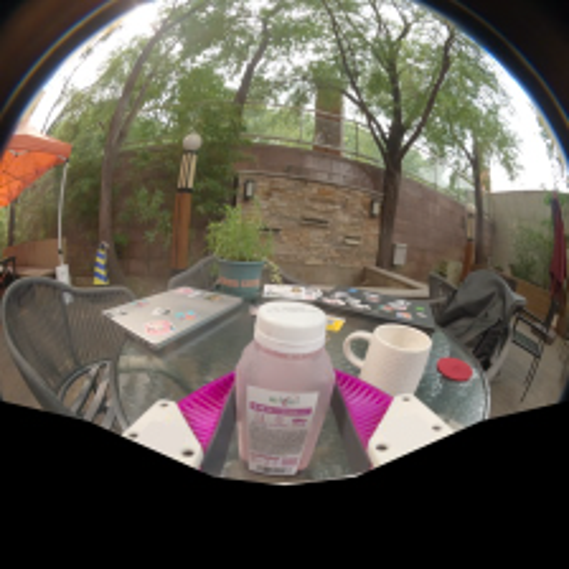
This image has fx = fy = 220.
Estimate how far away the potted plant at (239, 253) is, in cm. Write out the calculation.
Actual span: about 26.6 cm
Endpoints: (236, 208), (243, 294)
Span in the image = sqrt((243 - 236)^2 + (294 - 208)^2) = 86 px
Depth = focal length * actual span / span in the image = 220 * 26.6 / 86 = 68.0 cm
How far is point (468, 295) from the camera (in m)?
0.586
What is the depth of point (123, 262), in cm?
292.2
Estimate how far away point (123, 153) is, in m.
2.159
